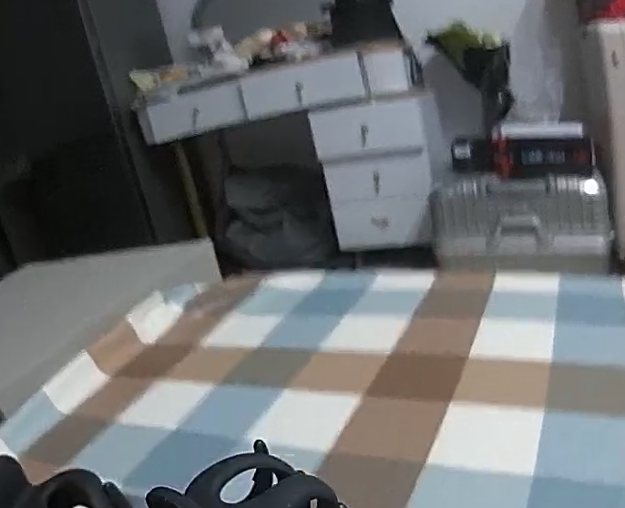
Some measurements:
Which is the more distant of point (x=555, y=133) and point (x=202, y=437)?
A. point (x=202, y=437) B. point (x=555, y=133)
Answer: B
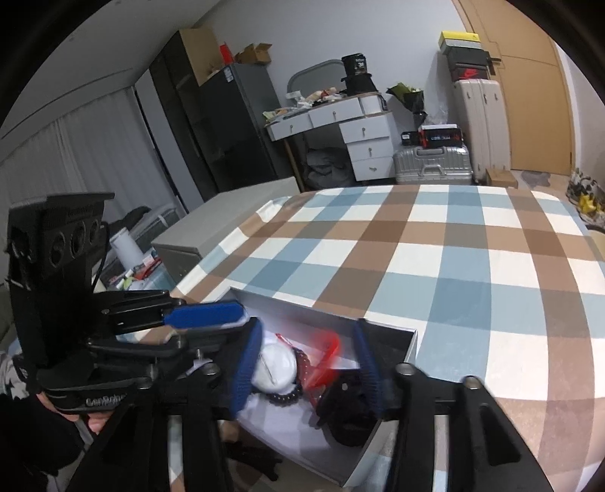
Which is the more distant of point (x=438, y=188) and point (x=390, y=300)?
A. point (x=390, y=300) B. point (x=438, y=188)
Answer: B
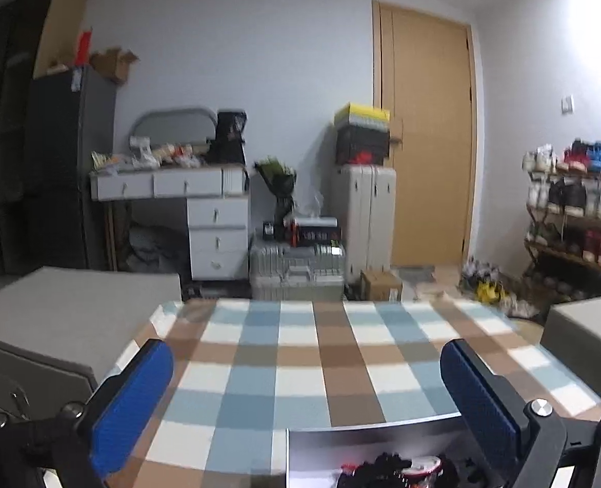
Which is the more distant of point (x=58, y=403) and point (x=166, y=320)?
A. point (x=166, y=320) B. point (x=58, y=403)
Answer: A
